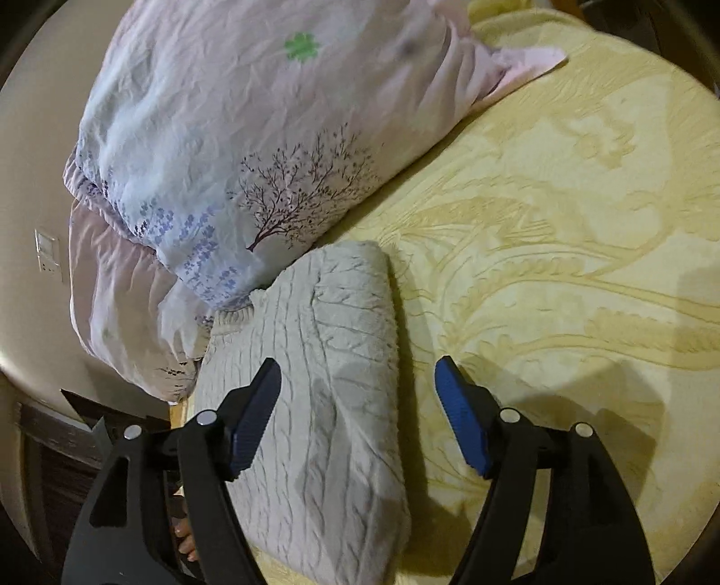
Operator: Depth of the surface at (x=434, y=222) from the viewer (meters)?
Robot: 0.174
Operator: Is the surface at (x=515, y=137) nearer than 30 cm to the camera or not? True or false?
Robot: true
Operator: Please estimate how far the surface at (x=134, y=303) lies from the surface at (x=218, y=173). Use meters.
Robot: 0.297
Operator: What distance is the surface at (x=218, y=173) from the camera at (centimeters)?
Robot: 18.5
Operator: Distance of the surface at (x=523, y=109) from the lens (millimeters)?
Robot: 145
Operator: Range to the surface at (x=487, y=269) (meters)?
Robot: 0.135
